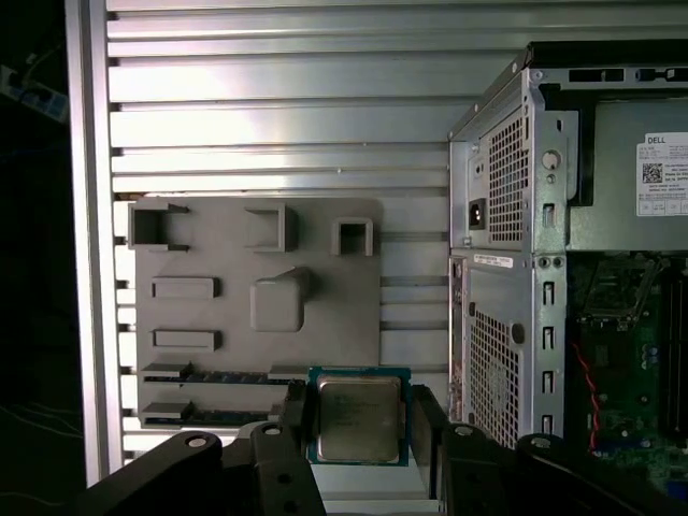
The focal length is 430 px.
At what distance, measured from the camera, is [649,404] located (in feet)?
1.203

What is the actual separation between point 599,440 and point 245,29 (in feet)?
1.560

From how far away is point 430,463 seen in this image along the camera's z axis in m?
0.119

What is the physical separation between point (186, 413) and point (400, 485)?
0.667 ft

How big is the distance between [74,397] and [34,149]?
730mm

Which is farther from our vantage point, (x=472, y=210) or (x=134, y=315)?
(x=134, y=315)

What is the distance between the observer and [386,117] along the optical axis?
1.224ft

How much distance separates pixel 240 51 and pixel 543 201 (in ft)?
0.977

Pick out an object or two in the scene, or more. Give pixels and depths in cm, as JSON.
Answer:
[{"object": "case wall", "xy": [506, 269], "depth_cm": 23.9}, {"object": "cpu", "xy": [359, 418], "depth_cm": 15.4}]

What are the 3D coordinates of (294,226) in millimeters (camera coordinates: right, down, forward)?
(-40, -34, 362)

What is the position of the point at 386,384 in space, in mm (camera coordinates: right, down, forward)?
(16, 42, 153)

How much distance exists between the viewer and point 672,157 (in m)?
0.217

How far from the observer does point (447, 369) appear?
0.382 metres

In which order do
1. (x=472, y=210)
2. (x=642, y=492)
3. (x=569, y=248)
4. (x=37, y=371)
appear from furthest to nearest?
(x=37, y=371)
(x=472, y=210)
(x=569, y=248)
(x=642, y=492)

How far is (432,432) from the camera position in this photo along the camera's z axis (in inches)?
4.69

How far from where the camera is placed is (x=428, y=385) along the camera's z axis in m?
0.383

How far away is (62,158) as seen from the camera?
3.931 ft

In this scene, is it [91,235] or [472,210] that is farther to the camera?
[91,235]
